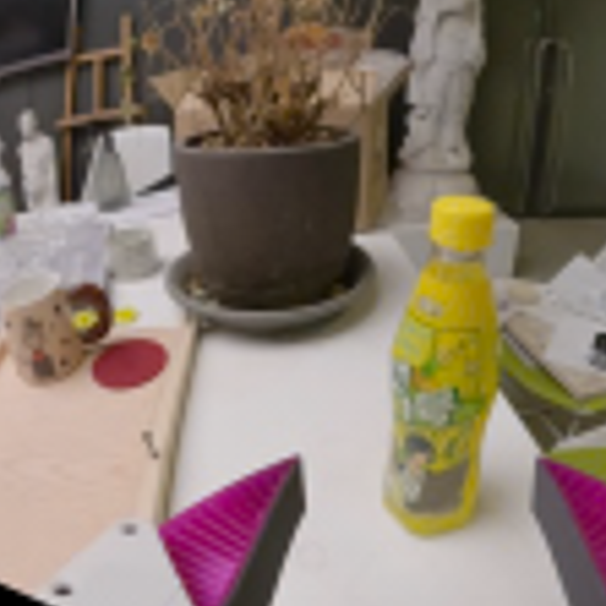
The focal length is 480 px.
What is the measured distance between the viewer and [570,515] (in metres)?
0.11

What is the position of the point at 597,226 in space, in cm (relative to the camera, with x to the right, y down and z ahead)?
(220.6, -58.7, 309.7)

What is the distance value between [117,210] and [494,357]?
977 millimetres

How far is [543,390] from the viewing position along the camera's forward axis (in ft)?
2.75

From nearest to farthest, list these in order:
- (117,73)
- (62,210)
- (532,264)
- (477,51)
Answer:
1. (62,210)
2. (477,51)
3. (117,73)
4. (532,264)

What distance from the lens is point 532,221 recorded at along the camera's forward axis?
319.9cm

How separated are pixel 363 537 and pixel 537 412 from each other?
4.416ft

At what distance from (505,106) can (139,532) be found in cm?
330.0

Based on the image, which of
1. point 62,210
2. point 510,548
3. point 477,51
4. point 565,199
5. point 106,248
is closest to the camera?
point 510,548

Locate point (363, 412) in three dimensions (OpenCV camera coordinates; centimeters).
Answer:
(5.1, 9.8, 42.2)

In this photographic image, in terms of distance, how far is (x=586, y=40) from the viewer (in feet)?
8.52

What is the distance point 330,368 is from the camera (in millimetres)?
483

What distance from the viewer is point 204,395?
0.45 metres

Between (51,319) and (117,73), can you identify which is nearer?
(51,319)

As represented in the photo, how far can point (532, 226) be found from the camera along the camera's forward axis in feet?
10.12

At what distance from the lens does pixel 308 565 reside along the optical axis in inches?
11.26

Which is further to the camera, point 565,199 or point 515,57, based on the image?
point 565,199

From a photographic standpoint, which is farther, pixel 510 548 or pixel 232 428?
pixel 232 428

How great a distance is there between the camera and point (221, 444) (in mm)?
393

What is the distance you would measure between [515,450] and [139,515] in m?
0.30

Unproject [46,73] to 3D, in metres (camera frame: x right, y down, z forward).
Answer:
(-1.571, -1.239, 2.185)

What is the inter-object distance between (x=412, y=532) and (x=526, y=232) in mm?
3148

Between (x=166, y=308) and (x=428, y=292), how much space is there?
17.71 inches
